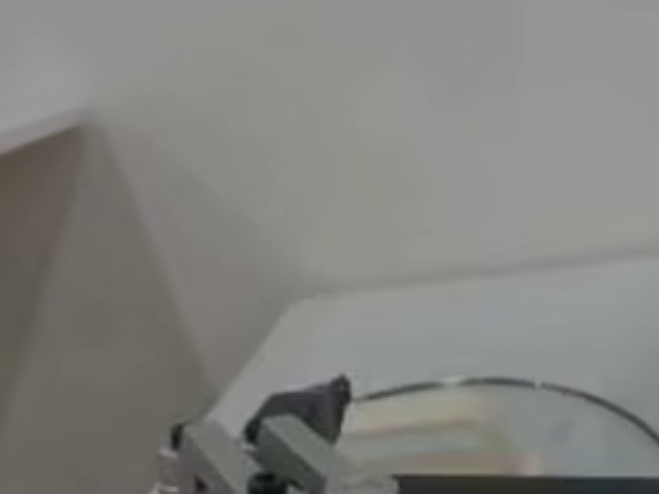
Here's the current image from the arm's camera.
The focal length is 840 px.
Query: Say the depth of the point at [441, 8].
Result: Close to 70.8 centimetres.
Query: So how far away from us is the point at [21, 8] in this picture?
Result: 82.0 centimetres or so.
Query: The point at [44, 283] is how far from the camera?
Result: Roughly 91.4 centimetres.
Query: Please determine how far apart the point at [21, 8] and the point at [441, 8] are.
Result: roughly 39.1 centimetres
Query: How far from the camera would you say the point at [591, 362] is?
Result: Somewhere near 56.7 centimetres.
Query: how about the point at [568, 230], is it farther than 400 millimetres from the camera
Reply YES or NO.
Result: YES
